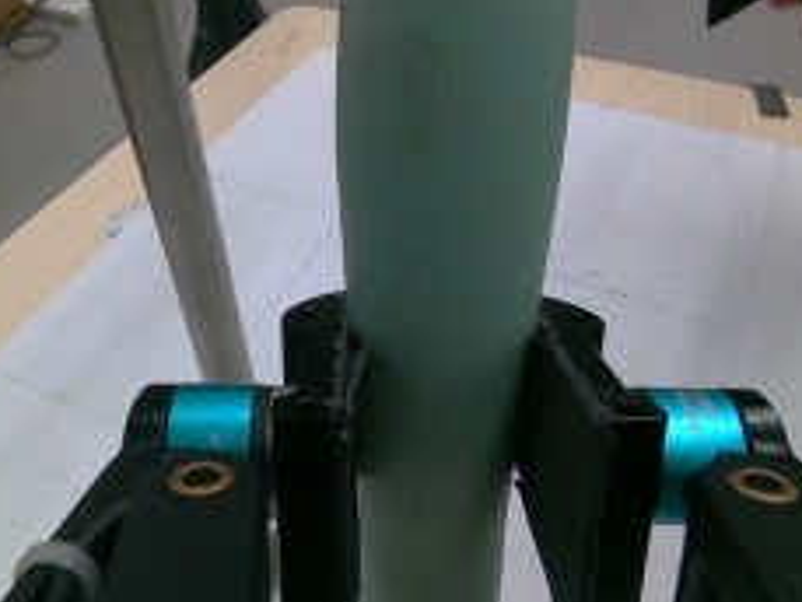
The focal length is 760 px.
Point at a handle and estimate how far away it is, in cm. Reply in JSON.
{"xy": [453, 271], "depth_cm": 8.2}
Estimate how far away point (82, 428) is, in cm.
40.0
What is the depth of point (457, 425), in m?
0.092
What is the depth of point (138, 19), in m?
0.178
